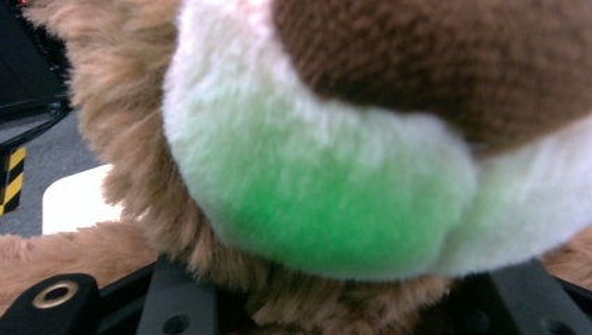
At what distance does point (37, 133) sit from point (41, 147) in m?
0.101

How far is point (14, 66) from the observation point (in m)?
1.241

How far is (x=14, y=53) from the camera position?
3.994ft

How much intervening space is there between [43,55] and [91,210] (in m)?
1.356

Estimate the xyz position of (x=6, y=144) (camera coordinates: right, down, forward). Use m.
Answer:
(-1.233, -0.099, 1.282)

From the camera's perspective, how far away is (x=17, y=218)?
105.6cm

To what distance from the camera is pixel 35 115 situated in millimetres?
1386

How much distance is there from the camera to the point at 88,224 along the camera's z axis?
1.178 feet

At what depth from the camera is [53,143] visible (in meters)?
1.294

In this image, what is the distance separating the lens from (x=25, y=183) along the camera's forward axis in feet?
3.792

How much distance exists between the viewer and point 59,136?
52.10 inches

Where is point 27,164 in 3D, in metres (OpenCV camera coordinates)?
(-1.088, -0.015, 1.217)

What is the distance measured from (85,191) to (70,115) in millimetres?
1323
